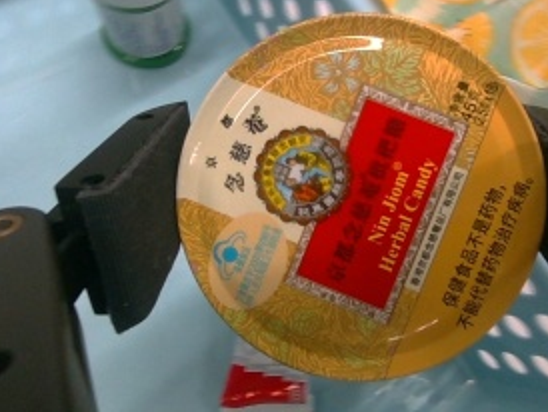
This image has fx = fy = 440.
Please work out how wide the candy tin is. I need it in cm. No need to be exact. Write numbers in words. Seven centimetres
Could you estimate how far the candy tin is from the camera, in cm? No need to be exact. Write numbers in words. Eight centimetres
